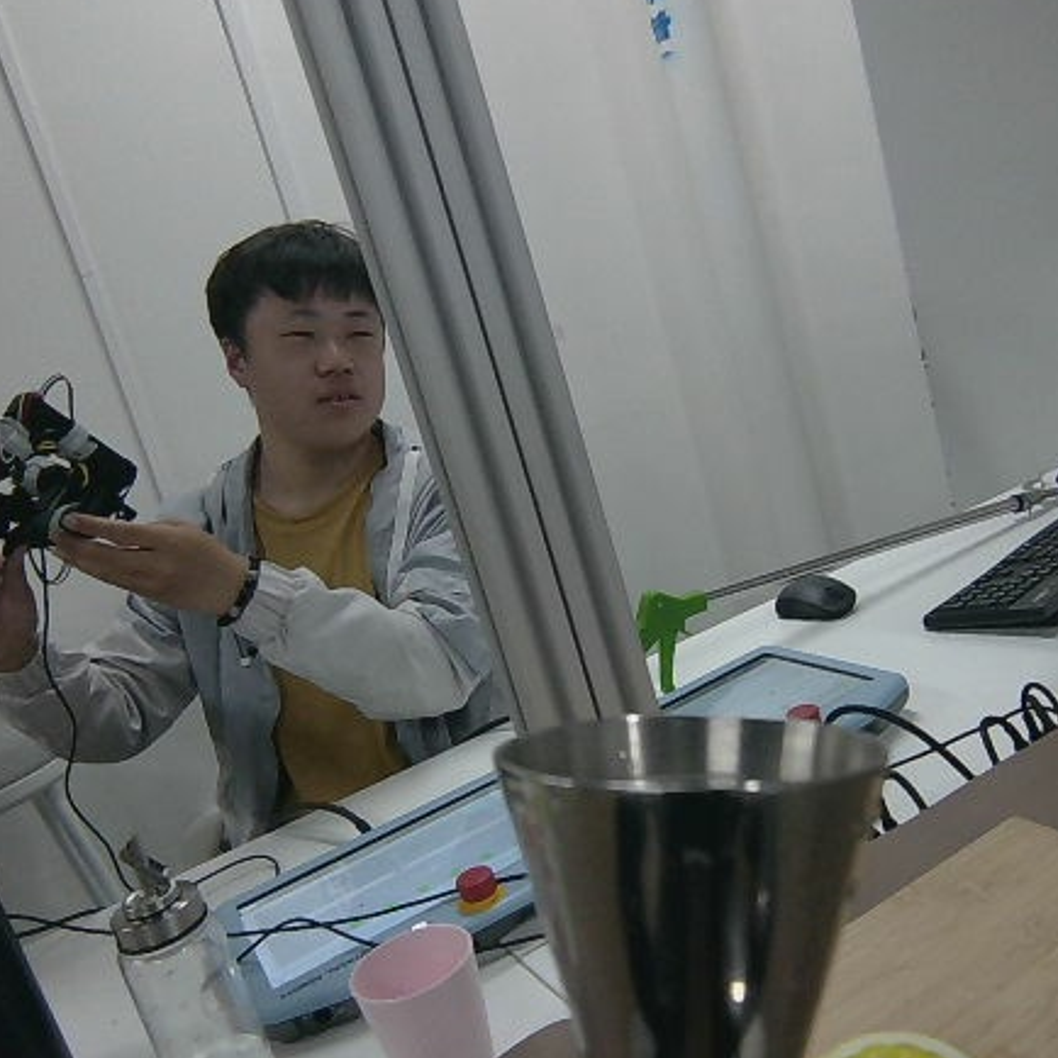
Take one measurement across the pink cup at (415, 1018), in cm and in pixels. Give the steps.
Real span ≈ 6.4 cm
Endpoints: (379, 1038), (480, 983)
Apparent span = √((480 − 379)² + (1038 − 983)²) = 115 px
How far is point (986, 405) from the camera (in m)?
2.40
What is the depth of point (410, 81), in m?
0.45
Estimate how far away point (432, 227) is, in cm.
45.2
